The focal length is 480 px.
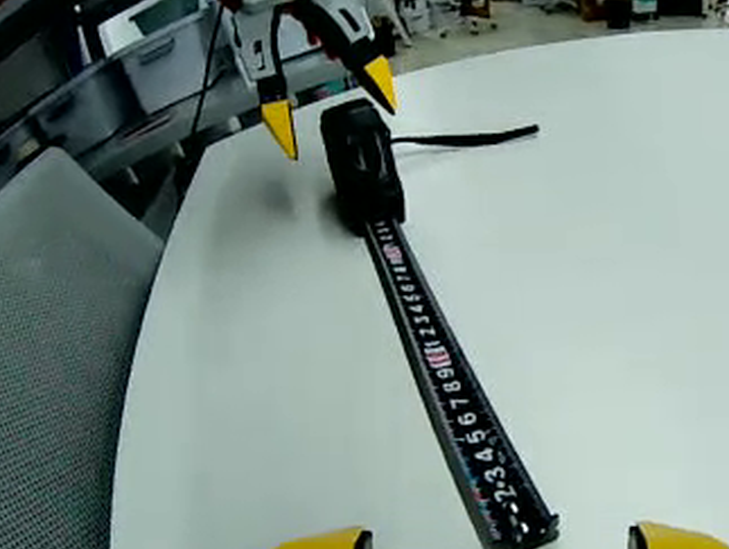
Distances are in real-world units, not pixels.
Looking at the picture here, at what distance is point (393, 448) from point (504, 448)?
0.173ft

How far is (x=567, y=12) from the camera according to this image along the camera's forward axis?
4.283 metres

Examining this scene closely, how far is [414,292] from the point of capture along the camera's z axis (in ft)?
0.887

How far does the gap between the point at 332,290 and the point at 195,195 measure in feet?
1.010

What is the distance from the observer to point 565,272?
255mm

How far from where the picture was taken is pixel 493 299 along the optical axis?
0.257 m

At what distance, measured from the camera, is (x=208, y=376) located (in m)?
0.283

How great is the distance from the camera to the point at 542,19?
13.645 feet

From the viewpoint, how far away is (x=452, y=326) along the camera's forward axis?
25.1 centimetres

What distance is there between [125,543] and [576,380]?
0.252 metres

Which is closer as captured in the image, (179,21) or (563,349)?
(563,349)

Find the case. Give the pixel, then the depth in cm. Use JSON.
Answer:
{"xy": [359, 163], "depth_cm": 32.2}

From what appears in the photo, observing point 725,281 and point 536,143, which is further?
point 536,143

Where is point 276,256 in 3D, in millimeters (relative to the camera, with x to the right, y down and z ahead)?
(-68, -14, 363)

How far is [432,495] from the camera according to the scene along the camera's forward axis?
18.0cm

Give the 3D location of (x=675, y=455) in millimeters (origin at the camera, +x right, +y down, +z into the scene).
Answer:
(122, 74, 153)

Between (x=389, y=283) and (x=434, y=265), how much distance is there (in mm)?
33

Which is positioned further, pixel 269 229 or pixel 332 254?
pixel 269 229
